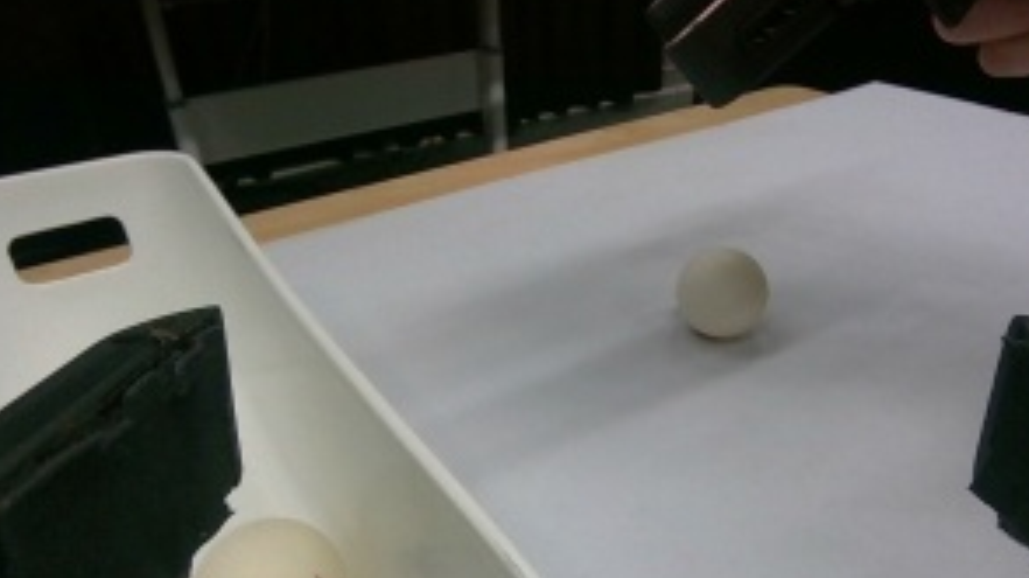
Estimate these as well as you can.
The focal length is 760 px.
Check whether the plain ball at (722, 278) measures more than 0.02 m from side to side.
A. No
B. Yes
B
